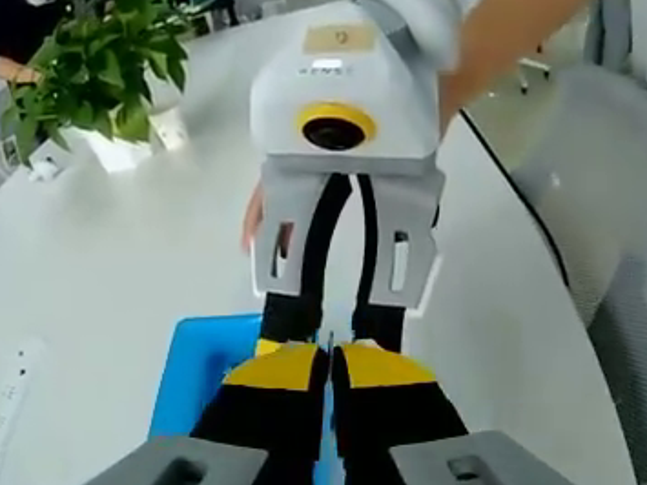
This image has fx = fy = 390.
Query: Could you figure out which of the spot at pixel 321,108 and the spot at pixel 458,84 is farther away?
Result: spot at pixel 458,84
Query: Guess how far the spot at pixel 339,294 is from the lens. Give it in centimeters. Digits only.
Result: 36.6
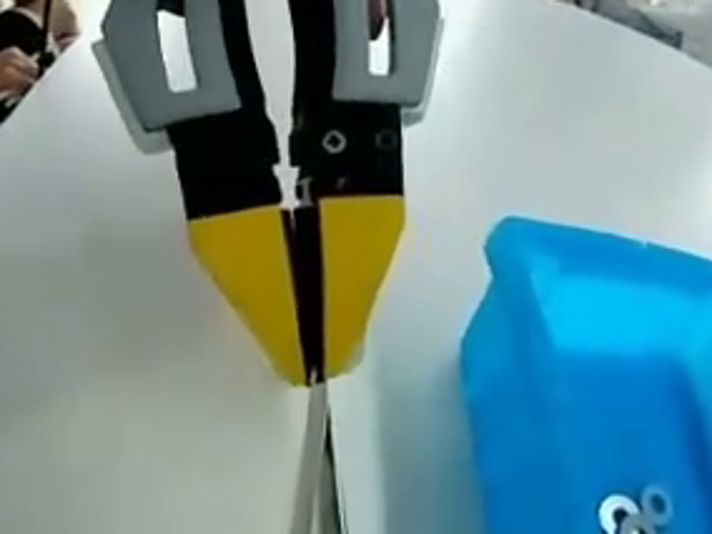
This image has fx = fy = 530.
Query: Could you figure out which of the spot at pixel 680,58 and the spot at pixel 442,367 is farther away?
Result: spot at pixel 680,58
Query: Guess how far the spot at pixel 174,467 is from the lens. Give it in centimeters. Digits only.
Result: 13.1
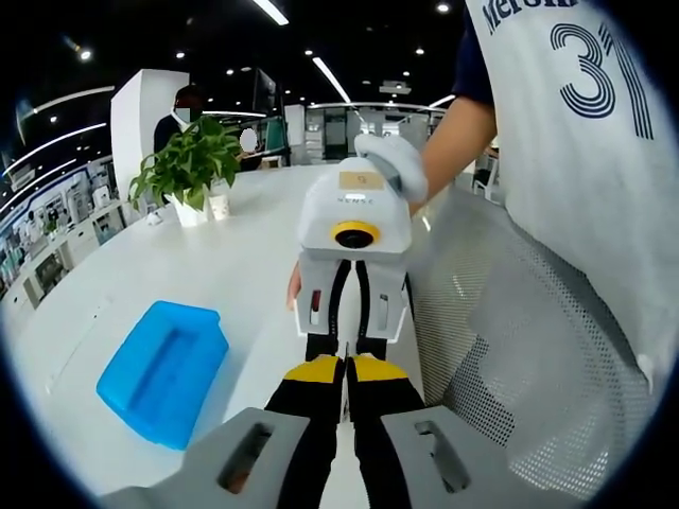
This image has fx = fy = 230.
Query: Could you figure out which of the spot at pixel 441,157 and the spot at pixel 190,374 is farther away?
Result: spot at pixel 441,157
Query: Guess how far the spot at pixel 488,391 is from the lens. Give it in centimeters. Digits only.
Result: 14.8
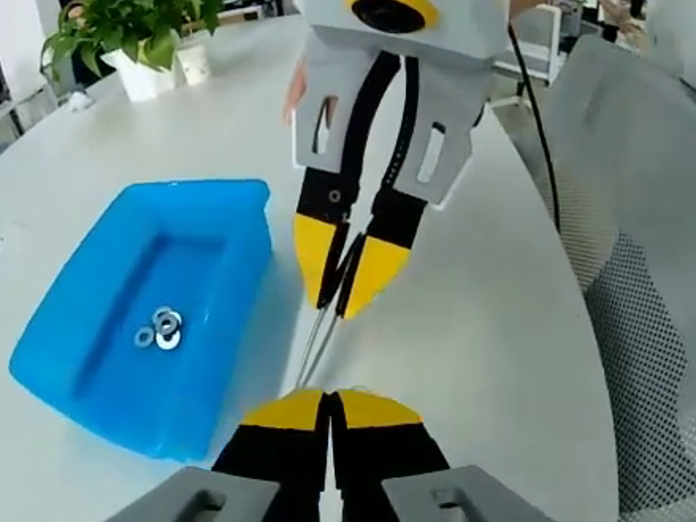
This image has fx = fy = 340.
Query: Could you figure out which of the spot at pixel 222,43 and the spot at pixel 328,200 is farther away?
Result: spot at pixel 222,43
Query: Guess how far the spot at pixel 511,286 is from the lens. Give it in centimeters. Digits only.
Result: 20.4
